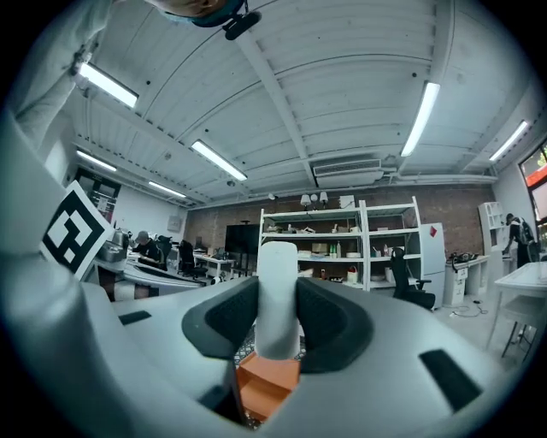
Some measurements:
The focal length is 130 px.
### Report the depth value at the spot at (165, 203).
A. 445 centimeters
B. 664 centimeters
A.

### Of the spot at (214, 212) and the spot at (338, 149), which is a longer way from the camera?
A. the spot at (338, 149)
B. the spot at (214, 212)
B.

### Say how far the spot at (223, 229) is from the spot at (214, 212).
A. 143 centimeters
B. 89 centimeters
B.

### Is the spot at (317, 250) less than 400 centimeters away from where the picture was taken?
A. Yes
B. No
A.

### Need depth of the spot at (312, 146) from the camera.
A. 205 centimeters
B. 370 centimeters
A.

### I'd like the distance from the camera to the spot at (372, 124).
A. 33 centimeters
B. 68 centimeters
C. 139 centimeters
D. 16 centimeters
C.

